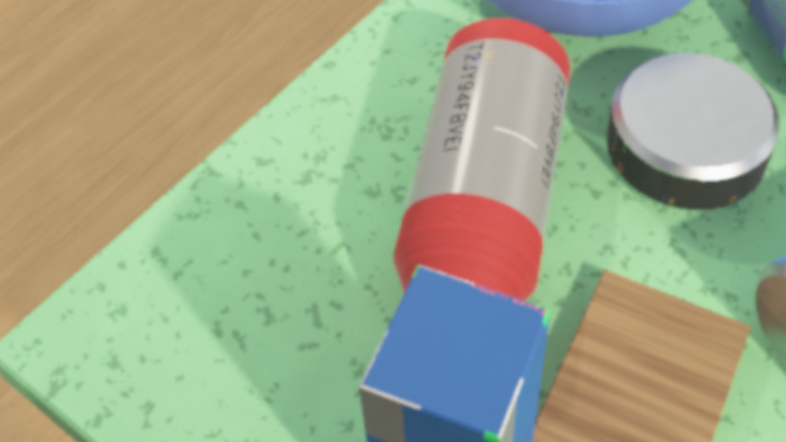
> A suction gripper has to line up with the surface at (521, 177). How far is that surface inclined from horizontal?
36 degrees.
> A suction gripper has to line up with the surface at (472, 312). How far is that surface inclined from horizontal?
0 degrees.
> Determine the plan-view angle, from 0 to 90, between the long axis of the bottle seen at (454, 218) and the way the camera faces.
16 degrees.
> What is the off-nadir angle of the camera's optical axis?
35 degrees.
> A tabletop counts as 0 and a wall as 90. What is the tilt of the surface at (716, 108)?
0 degrees.
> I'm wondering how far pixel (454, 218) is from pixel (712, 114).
16 cm.
